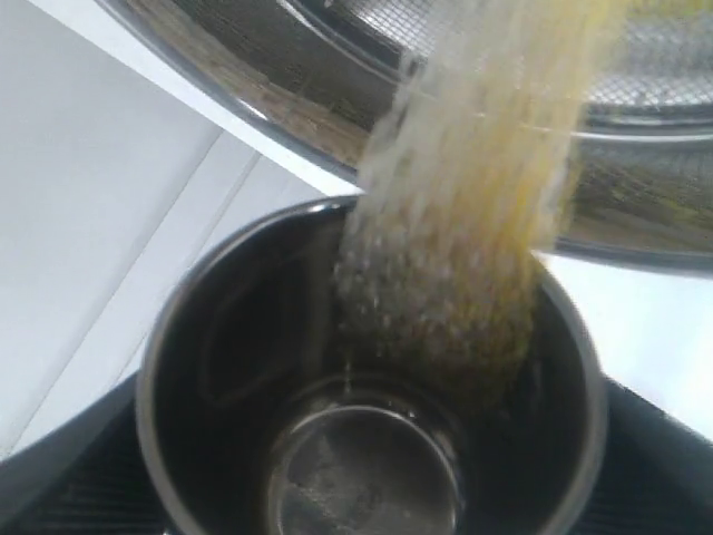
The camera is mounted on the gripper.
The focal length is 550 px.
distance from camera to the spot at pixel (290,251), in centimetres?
The spot at pixel (290,251) has a depth from the camera of 10.1 centimetres.
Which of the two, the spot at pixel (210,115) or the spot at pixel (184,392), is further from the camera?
Comparing the spot at pixel (184,392) and the spot at pixel (210,115), the more distant object is the spot at pixel (210,115).
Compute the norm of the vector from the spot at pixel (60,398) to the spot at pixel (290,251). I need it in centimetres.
The spot at pixel (60,398) and the spot at pixel (290,251) are 71.1 centimetres apart.
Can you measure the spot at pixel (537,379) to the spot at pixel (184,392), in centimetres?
Going straight from the spot at pixel (537,379) to the spot at pixel (184,392) covers 5.8 centimetres.
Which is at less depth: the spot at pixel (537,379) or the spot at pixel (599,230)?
Comparing how far the spot at pixel (537,379) and the spot at pixel (599,230) are from the camera, the nearer is the spot at pixel (537,379).
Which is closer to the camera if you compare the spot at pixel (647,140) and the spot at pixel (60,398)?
Depth-wise, of the spot at pixel (647,140) and the spot at pixel (60,398), the nearer is the spot at pixel (647,140).
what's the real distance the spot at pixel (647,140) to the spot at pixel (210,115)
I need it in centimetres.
The spot at pixel (210,115) lies at a distance from the spot at pixel (647,140) of about 30.1 centimetres.
